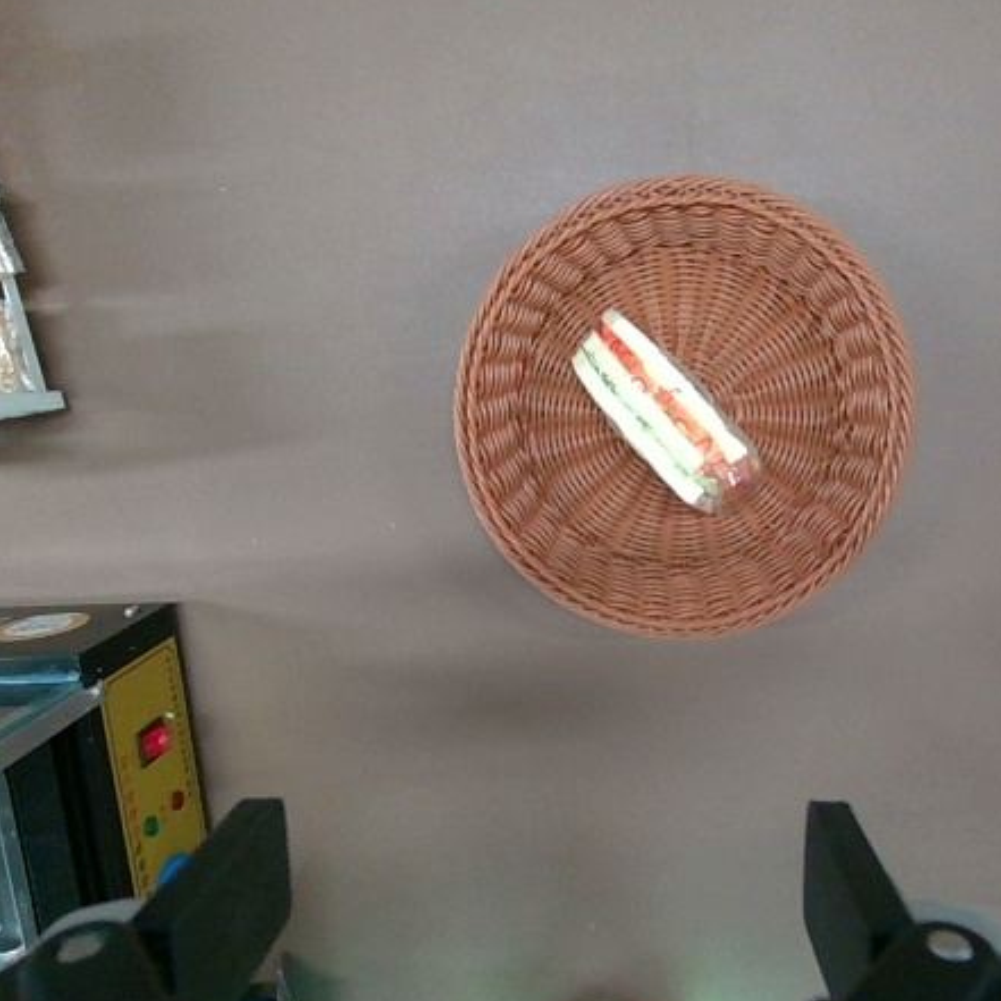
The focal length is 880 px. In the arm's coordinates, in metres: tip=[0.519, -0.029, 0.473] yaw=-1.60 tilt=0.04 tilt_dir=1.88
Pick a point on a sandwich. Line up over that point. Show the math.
Sandwich: at (663, 414)
Spot straight below the gripper: (624, 488)
Error right in the image ≈ 0.026 m
Error up in the image ≈ 0.056 m
Image right, in the arm's axes = (cos(yaw), sin(yaw)) = (cos(-1.60), sin(-1.60)) = (-0.029, -1.000)
Image up, in the arm's axes = (-sin(yaw), cos(yaw)) = (1.000, -0.029)
Move = error right × image right + error up × image up = 0.026 × (-0.029, -1.000) + 0.056 × (1.000, -0.029) = (0.055, -0.028) m
New position = tip + move = (0.519, -0.029) + (0.055, -0.028) = (0.574, -0.057) m
Length of the move = √(0.055² + (-0.028)²) = 0.062 m
Already lined up (within 0.02 m)? 0.062 ≥ 0.02, so no
